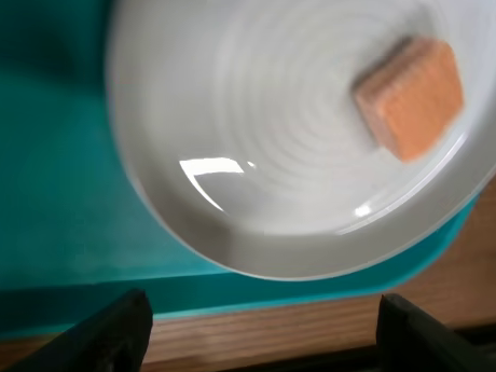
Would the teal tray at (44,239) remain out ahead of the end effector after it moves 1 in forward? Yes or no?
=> yes
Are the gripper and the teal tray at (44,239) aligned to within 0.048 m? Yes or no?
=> no
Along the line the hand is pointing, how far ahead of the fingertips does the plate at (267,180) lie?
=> 0.075 m
